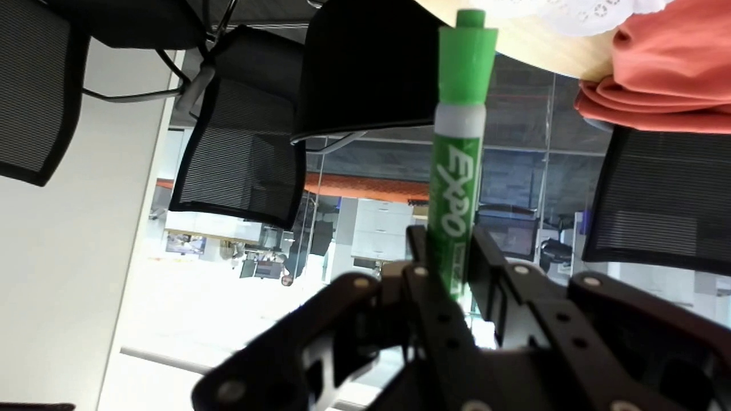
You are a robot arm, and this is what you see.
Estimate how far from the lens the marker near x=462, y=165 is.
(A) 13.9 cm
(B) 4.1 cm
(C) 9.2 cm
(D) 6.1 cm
A

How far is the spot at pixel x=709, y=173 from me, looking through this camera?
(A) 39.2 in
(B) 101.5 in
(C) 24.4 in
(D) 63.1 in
A

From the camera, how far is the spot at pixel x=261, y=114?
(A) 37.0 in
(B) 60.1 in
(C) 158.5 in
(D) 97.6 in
B

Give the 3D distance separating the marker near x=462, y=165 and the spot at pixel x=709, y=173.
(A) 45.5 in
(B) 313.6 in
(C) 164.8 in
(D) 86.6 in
A

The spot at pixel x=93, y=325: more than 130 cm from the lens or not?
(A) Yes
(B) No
A

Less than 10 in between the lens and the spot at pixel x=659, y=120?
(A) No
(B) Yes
A

